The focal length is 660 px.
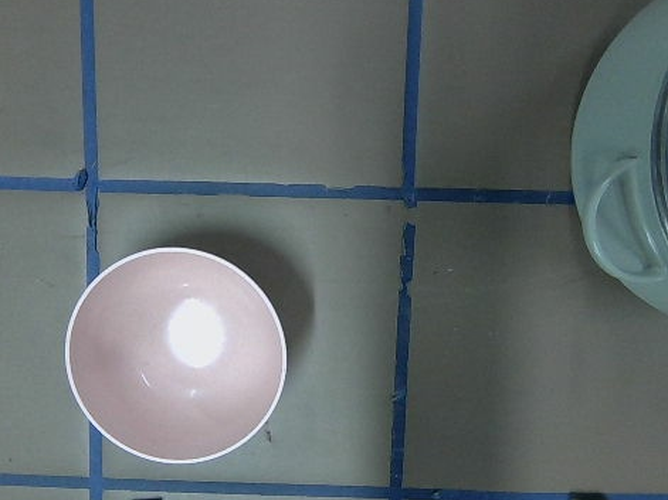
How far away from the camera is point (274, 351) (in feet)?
1.50

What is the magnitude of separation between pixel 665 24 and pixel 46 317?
0.47 metres

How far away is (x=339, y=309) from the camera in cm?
50.7

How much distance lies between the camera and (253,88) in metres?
0.49

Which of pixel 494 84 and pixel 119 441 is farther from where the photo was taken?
pixel 494 84

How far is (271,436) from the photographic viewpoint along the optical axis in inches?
20.30

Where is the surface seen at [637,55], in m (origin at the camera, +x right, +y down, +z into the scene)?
(0.178, -0.114, 0.397)

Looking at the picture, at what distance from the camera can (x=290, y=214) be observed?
0.50 metres

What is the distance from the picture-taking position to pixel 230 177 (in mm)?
495

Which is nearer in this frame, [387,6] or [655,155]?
[655,155]

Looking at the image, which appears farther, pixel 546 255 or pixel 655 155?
pixel 546 255

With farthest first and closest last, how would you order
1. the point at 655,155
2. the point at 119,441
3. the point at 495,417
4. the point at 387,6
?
1. the point at 495,417
2. the point at 387,6
3. the point at 119,441
4. the point at 655,155

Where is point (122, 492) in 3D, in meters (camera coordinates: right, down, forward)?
(-0.171, 0.196, 0.518)

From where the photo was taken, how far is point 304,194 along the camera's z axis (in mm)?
498

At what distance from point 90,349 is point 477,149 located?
0.32m

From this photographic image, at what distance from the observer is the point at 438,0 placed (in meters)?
0.48

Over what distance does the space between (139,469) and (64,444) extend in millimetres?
63

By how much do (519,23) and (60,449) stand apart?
1.575 feet

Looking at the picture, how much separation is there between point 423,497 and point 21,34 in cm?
46.9

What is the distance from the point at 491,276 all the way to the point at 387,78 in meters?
0.17

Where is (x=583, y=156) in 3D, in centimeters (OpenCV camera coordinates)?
(16.6, -6.2, 44.6)

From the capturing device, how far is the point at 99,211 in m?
0.50

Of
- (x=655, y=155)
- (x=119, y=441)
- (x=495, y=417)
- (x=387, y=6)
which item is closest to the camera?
(x=655, y=155)
